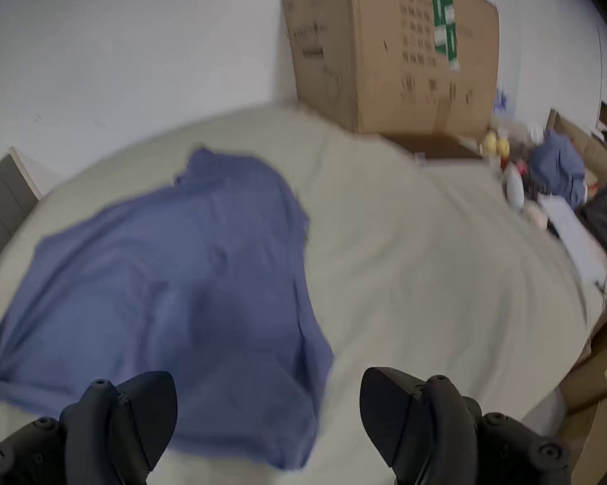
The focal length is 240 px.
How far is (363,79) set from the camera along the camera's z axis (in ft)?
1.477

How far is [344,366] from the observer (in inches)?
7.19

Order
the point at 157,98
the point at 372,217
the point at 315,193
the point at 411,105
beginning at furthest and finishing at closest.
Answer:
the point at 157,98
the point at 411,105
the point at 315,193
the point at 372,217

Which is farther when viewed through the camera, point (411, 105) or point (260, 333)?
point (411, 105)

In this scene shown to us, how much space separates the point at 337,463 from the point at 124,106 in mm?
1267

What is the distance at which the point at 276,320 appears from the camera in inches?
8.41

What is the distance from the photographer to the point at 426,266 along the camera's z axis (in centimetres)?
25.6

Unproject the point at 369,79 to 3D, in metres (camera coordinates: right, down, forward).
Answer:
(0.163, -0.376, 0.452)

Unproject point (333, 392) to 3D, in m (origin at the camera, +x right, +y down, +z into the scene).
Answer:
(0.028, 0.122, 0.167)

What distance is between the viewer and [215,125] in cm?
73.3

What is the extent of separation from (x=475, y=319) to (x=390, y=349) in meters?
0.109

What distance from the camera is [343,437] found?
13.9cm

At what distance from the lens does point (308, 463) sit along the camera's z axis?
125 millimetres

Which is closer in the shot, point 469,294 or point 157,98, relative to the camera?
point 469,294

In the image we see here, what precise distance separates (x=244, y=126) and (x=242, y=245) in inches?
21.76

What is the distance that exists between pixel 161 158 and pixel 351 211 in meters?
0.547

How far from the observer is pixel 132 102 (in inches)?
28.67

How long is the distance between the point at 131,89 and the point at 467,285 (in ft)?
4.082

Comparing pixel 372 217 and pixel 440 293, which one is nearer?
pixel 440 293

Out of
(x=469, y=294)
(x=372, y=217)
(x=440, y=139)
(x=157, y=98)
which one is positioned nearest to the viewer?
(x=469, y=294)

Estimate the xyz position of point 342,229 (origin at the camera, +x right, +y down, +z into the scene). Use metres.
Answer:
(0.051, -0.018, 0.302)

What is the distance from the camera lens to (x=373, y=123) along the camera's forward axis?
0.532 metres

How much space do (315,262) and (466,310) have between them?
18.0 centimetres
